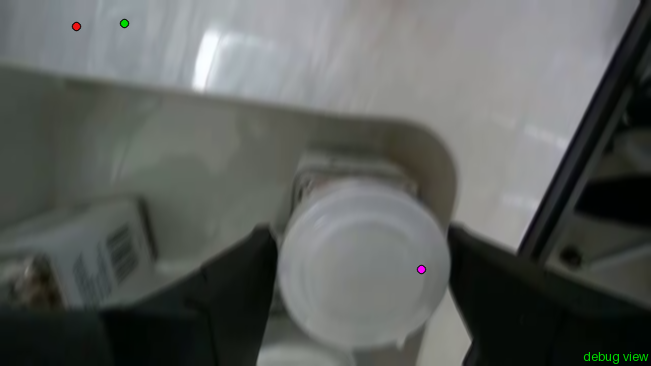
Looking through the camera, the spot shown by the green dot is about 170 millimeters away.
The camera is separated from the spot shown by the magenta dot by 88 millimeters.
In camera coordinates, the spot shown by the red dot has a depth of 169 millimeters.
